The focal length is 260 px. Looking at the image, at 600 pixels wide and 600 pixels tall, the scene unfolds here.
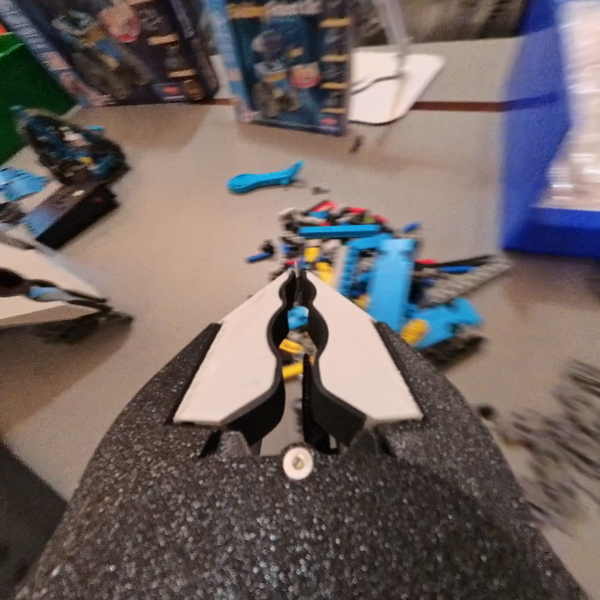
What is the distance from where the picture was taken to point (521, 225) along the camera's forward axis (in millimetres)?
169

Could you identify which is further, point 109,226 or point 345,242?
point 109,226

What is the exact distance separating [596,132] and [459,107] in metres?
0.18

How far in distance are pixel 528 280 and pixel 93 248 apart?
45.0cm

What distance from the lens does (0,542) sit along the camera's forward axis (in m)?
0.16

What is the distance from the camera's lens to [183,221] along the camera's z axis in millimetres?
309

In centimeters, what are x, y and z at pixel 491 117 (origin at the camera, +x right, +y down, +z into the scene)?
(21.7, -20.9, 29.1)

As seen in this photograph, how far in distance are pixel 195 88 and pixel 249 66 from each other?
166mm

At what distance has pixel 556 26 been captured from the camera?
0.577ft

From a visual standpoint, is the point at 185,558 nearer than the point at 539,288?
Yes

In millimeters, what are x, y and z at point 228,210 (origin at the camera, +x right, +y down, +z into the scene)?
(-85, -106, 303)

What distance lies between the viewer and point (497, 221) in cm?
22.8

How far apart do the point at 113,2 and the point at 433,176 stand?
489mm

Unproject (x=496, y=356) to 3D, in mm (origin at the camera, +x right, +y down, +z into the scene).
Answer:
(137, 39, 178)

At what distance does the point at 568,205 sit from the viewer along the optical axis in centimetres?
18.3

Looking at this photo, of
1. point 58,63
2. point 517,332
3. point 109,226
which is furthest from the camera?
point 58,63

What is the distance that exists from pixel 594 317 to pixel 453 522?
8.80 inches

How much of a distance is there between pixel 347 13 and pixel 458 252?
0.25 m

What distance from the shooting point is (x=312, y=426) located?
17.4 cm

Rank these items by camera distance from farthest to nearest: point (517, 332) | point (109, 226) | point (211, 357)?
point (109, 226), point (517, 332), point (211, 357)

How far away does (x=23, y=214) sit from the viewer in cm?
38.0

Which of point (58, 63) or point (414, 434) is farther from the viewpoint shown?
point (58, 63)

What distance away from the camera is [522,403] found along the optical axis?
16.2 centimetres
